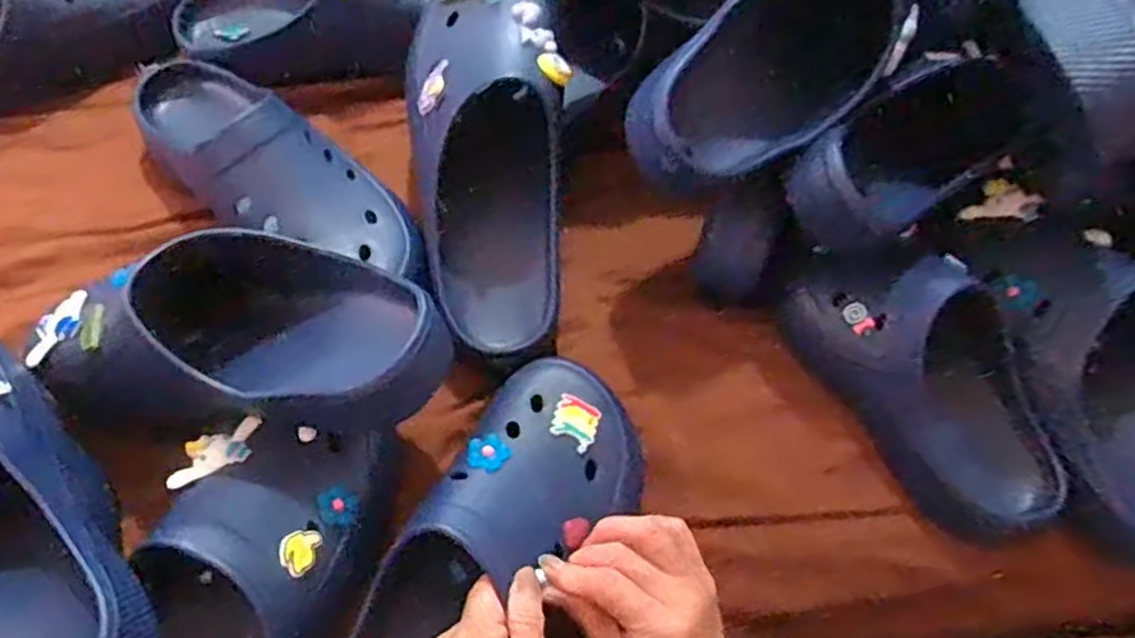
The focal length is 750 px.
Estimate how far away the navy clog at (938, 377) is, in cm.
48.2
